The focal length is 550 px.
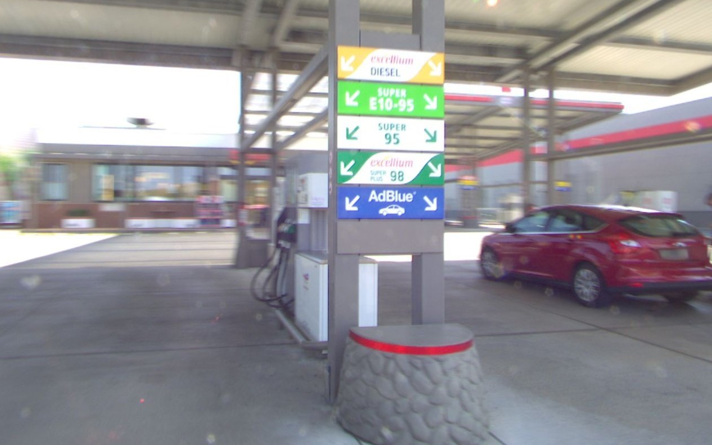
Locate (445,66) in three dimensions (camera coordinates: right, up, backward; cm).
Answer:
(69, 116, -431)

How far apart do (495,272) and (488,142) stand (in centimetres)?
3016

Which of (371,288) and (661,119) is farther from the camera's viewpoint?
(661,119)

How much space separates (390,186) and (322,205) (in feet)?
6.16

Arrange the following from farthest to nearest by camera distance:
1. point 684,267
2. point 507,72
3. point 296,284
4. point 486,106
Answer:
point 486,106 > point 507,72 > point 684,267 > point 296,284

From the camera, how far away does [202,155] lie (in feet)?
83.2

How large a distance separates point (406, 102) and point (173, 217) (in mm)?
22575

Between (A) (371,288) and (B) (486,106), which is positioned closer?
(A) (371,288)

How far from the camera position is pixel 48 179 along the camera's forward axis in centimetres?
2566

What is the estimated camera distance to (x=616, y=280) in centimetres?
795

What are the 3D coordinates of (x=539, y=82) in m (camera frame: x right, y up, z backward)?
(4.47, 3.31, -13.90)

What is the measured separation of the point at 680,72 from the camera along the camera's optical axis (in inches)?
630

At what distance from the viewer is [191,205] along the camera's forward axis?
82.8 ft

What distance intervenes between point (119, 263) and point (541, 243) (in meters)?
9.13

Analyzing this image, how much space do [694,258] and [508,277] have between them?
383 centimetres

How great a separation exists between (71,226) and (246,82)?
50.7 feet

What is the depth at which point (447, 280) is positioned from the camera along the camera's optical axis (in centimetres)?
449

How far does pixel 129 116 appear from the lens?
26.7 metres

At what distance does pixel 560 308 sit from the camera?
839 cm

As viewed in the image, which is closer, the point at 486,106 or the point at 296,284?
the point at 296,284

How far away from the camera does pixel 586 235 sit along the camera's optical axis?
28.0ft

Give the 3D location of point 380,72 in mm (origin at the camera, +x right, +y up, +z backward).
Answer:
(175, 1094, -4157)

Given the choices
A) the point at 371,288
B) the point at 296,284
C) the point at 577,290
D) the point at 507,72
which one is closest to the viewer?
the point at 371,288
